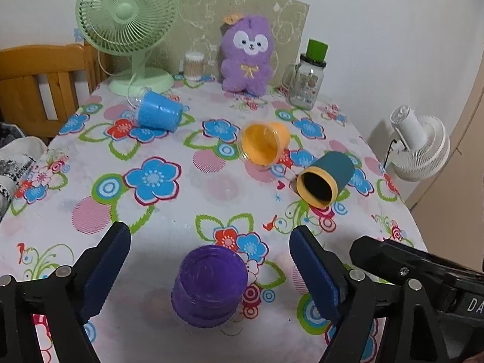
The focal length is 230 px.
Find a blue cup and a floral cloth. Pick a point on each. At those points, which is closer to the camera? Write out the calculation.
Blue cup: pixel (157, 115), depth ≈ 38.9 cm
Floral cloth: pixel (153, 178), depth ≈ 33.1 cm
Depths: 33.1 < 38.9
Closer to the camera: floral cloth
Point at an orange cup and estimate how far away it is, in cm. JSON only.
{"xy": [264, 143], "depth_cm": 37.8}
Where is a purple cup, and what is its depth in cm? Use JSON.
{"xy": [208, 286], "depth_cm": 15.1}
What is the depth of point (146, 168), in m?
0.346
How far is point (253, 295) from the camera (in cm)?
21.7
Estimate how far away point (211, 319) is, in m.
0.161
